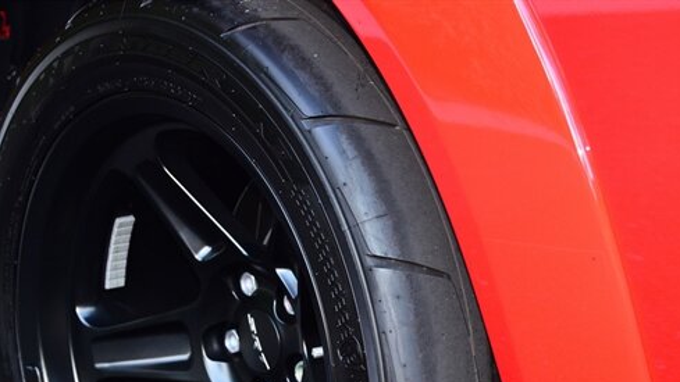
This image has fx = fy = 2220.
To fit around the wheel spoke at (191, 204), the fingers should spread 0.06 meters.
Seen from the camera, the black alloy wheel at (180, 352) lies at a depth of 2.31 meters.
